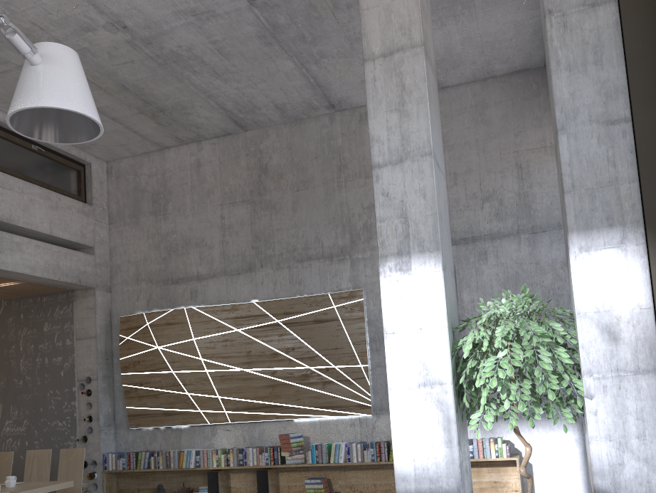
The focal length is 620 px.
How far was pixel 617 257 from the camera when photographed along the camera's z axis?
3537 millimetres

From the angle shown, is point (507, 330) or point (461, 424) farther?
point (461, 424)

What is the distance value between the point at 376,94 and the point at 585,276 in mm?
1774

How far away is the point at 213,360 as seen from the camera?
25.7 feet

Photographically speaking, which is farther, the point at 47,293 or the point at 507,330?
the point at 47,293

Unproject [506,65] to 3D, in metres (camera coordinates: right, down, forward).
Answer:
(2.01, -2.00, 7.32)

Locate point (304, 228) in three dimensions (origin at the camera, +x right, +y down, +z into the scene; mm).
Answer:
(-300, -220, 8007)

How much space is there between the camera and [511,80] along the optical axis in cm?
748

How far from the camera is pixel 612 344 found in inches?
136

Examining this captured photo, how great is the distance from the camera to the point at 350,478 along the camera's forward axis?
715cm

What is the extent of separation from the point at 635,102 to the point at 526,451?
7.08 ft

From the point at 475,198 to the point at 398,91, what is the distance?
3412 millimetres

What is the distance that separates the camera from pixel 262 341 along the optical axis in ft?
25.6

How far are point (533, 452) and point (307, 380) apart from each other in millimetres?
2759

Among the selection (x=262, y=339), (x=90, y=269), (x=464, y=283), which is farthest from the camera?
(x=90, y=269)

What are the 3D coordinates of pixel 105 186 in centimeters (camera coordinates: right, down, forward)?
(-316, -84, 914)

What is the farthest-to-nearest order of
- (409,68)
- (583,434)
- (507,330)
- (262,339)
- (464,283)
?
(262,339), (464,283), (583,434), (409,68), (507,330)

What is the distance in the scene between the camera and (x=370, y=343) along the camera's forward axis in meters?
7.41

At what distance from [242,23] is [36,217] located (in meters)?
3.59

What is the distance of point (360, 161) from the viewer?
7.92 meters

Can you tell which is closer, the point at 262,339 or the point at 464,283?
the point at 464,283

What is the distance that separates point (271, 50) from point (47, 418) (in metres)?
5.68

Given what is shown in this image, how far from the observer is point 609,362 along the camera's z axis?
11.3 ft
